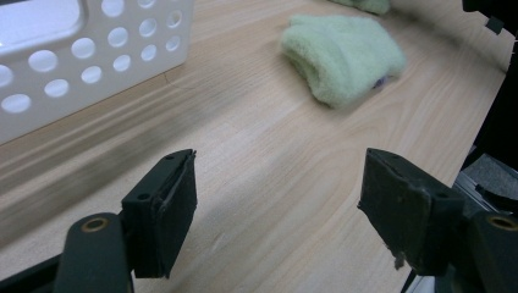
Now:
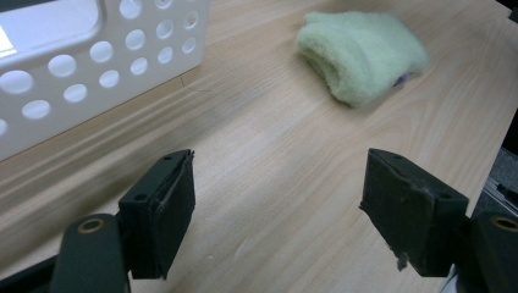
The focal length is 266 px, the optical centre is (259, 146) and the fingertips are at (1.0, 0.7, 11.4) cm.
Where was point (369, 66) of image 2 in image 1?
[348, 69]
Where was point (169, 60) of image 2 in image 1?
[152, 57]
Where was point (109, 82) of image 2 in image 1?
[91, 78]
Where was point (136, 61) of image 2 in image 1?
[118, 58]
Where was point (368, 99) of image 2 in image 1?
[346, 100]
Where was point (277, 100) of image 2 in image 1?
[260, 99]
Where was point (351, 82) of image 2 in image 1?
[330, 84]
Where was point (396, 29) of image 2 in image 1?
[377, 34]
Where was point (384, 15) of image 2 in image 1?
[365, 20]
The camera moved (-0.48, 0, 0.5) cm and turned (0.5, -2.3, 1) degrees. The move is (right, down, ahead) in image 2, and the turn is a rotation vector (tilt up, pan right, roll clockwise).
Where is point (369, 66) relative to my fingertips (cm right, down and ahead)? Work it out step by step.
In image 1: (348, 69)
Lens distortion: small
Without the rotation = (348, 69) rotated by (-0.5, 2.3, -1) degrees = (358, 69)
Shift in x = 358 - 369 = -11 px
Pixels from centre = 358 - 259 = 99 px
Depth = (focal length * move right - pixels from centre * move ahead) / shift = (266 * (-0.48) - 99 * 0.5) / (-11) = (-127.68 - 49.5) / (-11) = -177.18 / (-11) = 16.1 cm
Right of the camera = (x - centre x) * depth / focal length = (369 - 259) * 16.1 / 266 = 6.7 cm
Down from the camera = (y - centre y) * depth / focal length = (66 - 146) * 16.1 / 266 = -4.8 cm
Offset = (right, down, depth) - fingertips = (6.7, -4.8, 16.1) - (1.0, 0.7, 11.4) = (5.7, -5.5, 4.7) cm
Between the fingers? no
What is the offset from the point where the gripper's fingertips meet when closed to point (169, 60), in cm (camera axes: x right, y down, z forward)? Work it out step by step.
In image 1: (152, 57)
Lens distortion: small
Without the rotation = (152, 57) rotated by (-0.5, 2.3, -1) degrees = (163, 63)
Shift in x = 163 - 169 = -6 px, too small to triangulate
Depth ~ 13.8 cm
Right of the camera = (x - centre x) * depth / focal length = (169 - 259) * 13.8 / 266 = -4.7 cm
Down from the camera = (y - centre y) * depth / focal length = (60 - 146) * 13.8 / 266 = -4.5 cm
Offset = (right, down, depth) - fingertips = (-4.7, -4.5, 13.8) - (1.0, 0.7, 11.4) = (-5.7, -5.2, 2.4) cm
Between the fingers? no
